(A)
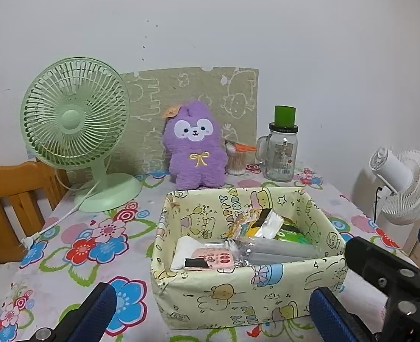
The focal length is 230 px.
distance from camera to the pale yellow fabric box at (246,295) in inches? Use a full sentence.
The range from the camera to the pale yellow fabric box at (246,295) is 7.1 inches.
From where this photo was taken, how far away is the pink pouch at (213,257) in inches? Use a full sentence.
The range from the camera to the pink pouch at (213,257) is 7.9 inches.
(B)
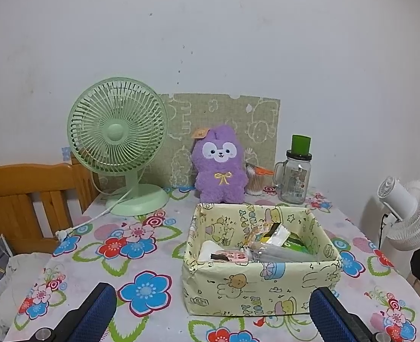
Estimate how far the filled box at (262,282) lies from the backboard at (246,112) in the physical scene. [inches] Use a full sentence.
A string stretched from the backboard at (246,112) to the filled box at (262,282) would measure 20.9 inches.
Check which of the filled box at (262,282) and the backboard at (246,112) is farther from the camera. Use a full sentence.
Between the filled box at (262,282) and the backboard at (246,112), the object deeper in the scene is the backboard.
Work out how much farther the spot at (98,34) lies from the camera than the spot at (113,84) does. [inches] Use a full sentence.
From the viewpoint, the spot at (98,34) is farther than the spot at (113,84) by approximately 5.4 inches.
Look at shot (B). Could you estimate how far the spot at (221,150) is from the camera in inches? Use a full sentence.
The estimated depth of the spot at (221,150) from the camera is 23.9 inches.
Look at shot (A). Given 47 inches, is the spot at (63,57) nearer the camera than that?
Yep.
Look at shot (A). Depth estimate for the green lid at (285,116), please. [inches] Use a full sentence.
From where the picture was taken, the green lid at (285,116) is about 20.4 inches away.
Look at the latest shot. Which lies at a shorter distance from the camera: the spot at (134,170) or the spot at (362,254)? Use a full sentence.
Looking at the spot at (134,170) and the spot at (362,254), the camera sits closer to the spot at (362,254).
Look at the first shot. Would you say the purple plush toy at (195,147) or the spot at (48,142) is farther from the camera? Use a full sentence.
Of the purple plush toy at (195,147) and the spot at (48,142), the one farther from the camera is the purple plush toy at (195,147).
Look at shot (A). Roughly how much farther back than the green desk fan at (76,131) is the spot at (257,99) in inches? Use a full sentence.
Depth-wise, the spot at (257,99) exceeds the green desk fan at (76,131) by 10.7 inches.
